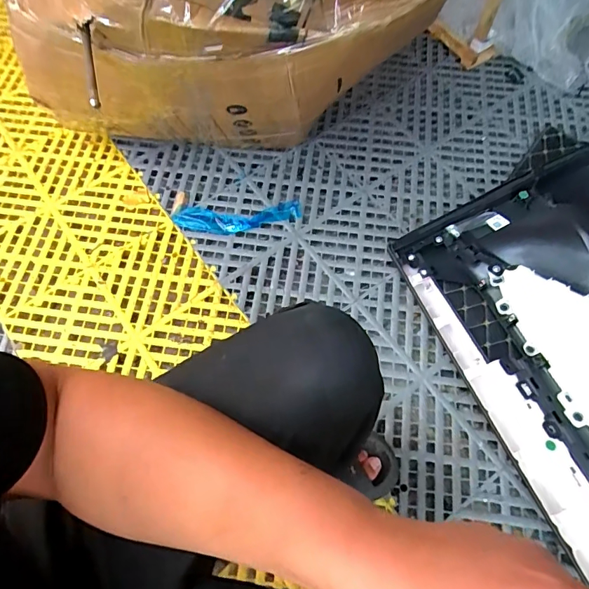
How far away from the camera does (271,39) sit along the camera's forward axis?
663 millimetres

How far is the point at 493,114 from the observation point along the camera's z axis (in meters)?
1.162

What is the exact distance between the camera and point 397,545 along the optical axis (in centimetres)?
20.7

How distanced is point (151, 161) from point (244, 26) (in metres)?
0.510

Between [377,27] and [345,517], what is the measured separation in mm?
705

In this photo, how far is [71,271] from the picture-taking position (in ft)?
3.110

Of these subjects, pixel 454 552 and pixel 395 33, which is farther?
pixel 395 33

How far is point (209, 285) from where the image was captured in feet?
3.044

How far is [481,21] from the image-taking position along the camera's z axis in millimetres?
1139

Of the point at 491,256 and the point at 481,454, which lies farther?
the point at 491,256

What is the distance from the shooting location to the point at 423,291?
861mm

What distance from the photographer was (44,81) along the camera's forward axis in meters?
0.871

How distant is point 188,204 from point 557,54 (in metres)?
1.025

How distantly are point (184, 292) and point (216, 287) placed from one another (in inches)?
2.66

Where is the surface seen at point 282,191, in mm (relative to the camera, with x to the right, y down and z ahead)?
(-29, -244, 1038)

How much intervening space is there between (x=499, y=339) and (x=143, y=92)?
820 millimetres

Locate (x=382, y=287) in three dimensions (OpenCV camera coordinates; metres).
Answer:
(0.187, -0.016, 0.932)

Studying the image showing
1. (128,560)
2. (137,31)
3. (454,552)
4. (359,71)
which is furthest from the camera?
(359,71)

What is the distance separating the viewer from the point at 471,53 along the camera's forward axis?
119.6cm

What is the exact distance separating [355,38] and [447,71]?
65.9cm

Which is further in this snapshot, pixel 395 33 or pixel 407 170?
pixel 407 170

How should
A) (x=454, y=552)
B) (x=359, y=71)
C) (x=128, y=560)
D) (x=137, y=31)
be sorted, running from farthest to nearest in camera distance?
1. (x=359, y=71)
2. (x=137, y=31)
3. (x=128, y=560)
4. (x=454, y=552)

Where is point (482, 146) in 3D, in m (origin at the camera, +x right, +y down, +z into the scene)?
(0.482, -0.379, 1.124)
